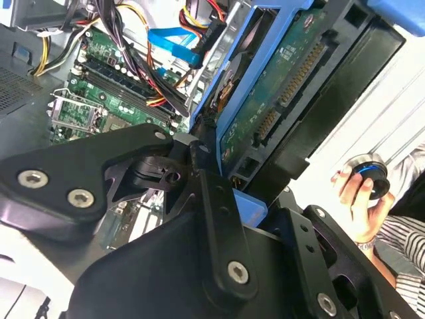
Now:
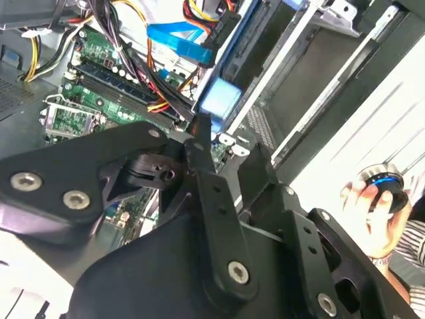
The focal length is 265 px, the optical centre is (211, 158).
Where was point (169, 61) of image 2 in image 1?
[167, 60]
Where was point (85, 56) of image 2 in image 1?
[91, 54]
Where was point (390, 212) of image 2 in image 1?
[371, 198]
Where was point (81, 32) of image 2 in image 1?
[87, 32]
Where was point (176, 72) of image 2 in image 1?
[173, 71]
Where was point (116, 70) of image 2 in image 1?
[118, 68]
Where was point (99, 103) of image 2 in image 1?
[102, 97]
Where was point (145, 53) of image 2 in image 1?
[145, 53]
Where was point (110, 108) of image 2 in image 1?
[112, 102]
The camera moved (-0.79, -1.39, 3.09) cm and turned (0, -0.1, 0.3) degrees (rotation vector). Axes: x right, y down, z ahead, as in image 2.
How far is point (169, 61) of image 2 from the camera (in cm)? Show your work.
Match in image 1: (167, 60)
Lens distortion: small
Corrected for the turn = (167, 60) rotated by (0, 0.1, -0.3) degrees = (167, 60)
Parallax in x = 167 − 169 = -2 px, too small to triangulate
Depth ≈ 28.5 cm
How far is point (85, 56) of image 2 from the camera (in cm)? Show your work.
Match in image 1: (91, 54)
Lens distortion: small
Corrected for the turn = (91, 54) rotated by (0, 0.1, -0.3) degrees = (91, 55)
Parallax in x = 91 − 85 = 6 px, too small to triangulate
Depth ≈ 32.2 cm
